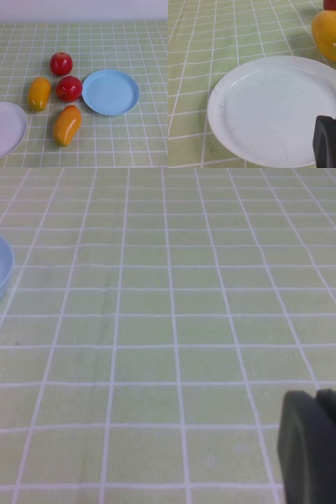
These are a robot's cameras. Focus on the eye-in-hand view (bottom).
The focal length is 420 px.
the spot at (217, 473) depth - 0.257 meters.
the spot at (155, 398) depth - 0.299 meters.
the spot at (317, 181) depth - 0.604 meters.
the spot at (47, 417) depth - 0.284 meters.
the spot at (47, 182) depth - 0.592 meters.
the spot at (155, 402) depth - 0.297 meters.
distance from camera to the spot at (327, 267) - 0.435 meters.
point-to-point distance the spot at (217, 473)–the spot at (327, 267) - 0.267 meters.
